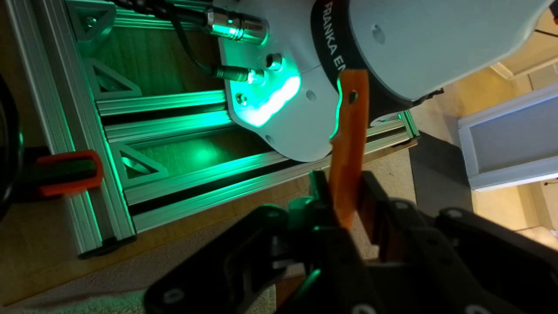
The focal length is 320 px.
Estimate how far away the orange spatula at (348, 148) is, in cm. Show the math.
Actual span ≈ 1.5 cm
Endpoints: (332, 146), (364, 150)
Apparent span = √((364 − 332)² + (150 − 146)²) = 32 px
Depth = focal length × actual span ÷ apparent span = 320 × 1.5 ÷ 32 = 15.0 cm
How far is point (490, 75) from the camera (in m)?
3.21
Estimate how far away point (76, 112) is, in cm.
24.8
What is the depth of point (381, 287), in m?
0.09
